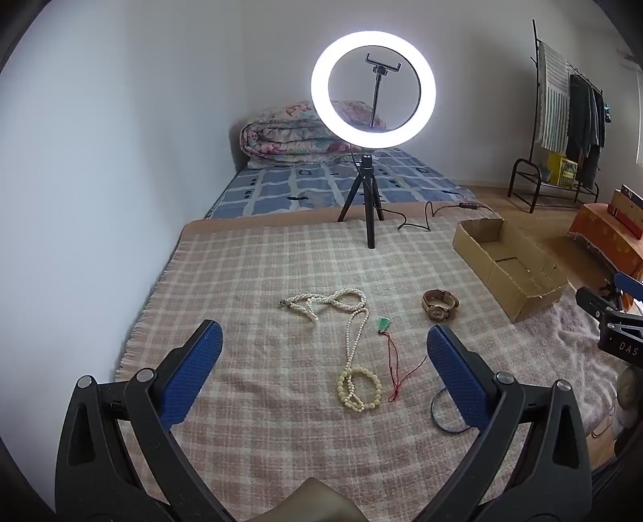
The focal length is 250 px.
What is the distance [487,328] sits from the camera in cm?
32.9

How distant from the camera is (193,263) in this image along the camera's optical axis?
0.509 meters

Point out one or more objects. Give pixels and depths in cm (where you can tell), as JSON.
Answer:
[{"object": "watch", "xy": [440, 305], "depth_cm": 35.4}, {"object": "thin red cord", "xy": [396, 372]}, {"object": "bead bracelet", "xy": [359, 388]}, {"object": "green pendant", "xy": [384, 323], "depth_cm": 36.1}, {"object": "pearl necklace", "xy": [334, 303]}, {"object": "dark bangle", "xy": [446, 418]}]

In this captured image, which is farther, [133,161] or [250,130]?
[250,130]

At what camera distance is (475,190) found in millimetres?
1770

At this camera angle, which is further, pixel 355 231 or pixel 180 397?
pixel 355 231

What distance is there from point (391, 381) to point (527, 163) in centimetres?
233.2

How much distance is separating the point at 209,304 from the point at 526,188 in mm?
2704

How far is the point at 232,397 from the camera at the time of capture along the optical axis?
266 millimetres

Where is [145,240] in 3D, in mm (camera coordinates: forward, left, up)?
(433, 379, 28)

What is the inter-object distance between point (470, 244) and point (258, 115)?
3.527 feet

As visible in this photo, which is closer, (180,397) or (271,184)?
(180,397)

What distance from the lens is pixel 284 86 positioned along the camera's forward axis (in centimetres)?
136.5

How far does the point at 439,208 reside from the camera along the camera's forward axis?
0.694 metres

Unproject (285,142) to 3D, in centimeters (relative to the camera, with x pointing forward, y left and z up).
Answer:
(113.2, 18.1, 54.9)

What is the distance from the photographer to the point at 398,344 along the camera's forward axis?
330 millimetres

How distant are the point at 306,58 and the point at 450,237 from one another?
1.496 metres

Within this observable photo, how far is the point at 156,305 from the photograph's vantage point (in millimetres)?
390
